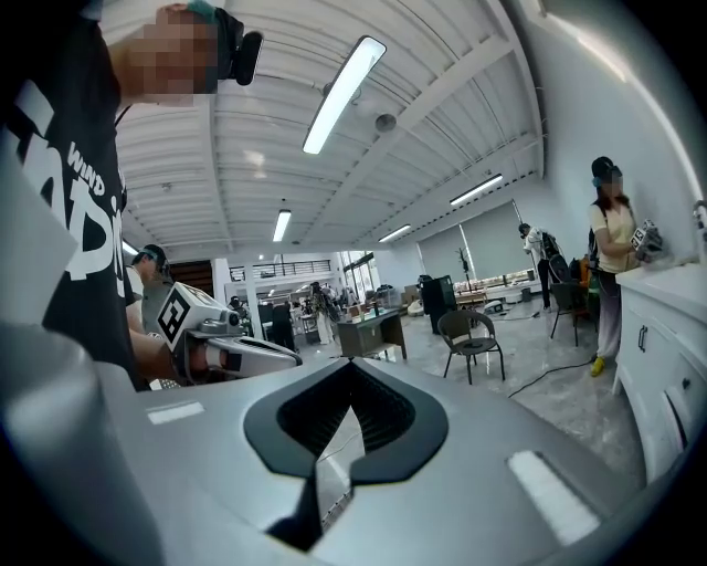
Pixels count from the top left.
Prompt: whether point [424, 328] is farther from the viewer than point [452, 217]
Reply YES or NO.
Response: NO

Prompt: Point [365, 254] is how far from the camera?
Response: 14.0 ft

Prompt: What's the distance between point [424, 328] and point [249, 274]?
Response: 13.8 ft

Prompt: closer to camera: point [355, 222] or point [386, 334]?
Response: point [386, 334]

